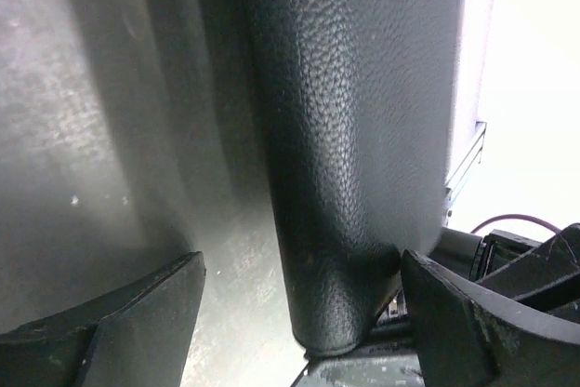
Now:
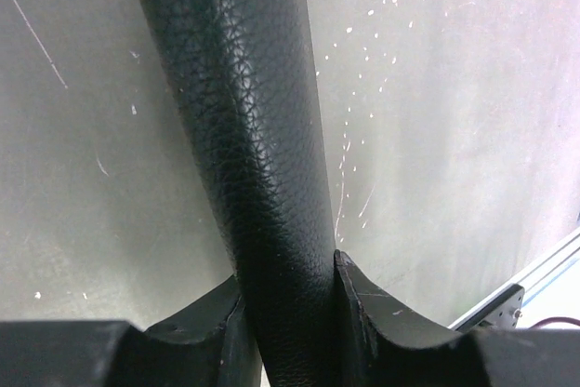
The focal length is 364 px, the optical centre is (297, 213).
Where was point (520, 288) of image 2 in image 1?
[450, 190]
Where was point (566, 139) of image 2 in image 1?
[468, 49]
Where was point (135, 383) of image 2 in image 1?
on the gripper
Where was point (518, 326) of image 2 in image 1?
[446, 228]
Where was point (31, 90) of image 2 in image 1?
out of view
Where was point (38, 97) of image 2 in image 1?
out of view
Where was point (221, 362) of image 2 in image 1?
on the gripper
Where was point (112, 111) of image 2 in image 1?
out of view
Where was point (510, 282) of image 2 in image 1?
[441, 186]
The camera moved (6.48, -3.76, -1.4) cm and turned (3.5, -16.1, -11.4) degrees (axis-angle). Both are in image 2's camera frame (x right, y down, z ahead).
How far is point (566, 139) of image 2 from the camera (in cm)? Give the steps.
Match in image 1: (468, 49)
Lens distortion: small
With the camera's turn undone = (468, 49) rotated by (-3.5, 16.1, 11.4) degrees = (644, 98)
Parallax in x = 644 - 566 = 78 px
Pixels from centre = 644 - 297 = 347 px
Depth = (focal length * move right - pixels from centre * move ahead) / parallax = (364 * 6.48 - 347 * (-1.4)) / 78 = (2358.72 - (-485.8)) / 78 = 2844.52 / 78 = 36.5 cm
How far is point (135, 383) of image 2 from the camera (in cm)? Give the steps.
Match in image 1: it moves with the camera, so can't triangulate
Depth by eye: about 3.7 cm
